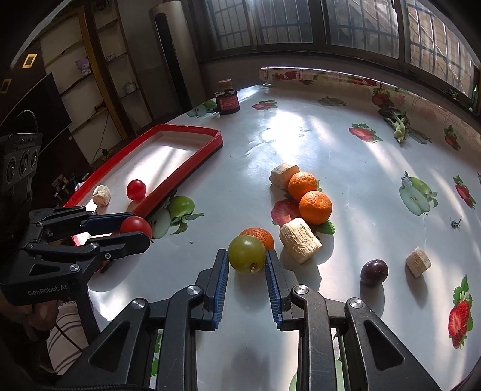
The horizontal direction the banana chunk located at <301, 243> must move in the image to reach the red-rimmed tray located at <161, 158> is left.
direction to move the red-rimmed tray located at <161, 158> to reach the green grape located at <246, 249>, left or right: right
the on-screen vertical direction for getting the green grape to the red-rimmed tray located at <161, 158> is up
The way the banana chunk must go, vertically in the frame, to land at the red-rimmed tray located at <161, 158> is up.
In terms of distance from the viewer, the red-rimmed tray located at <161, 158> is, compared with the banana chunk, farther.
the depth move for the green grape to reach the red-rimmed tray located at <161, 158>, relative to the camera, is farther
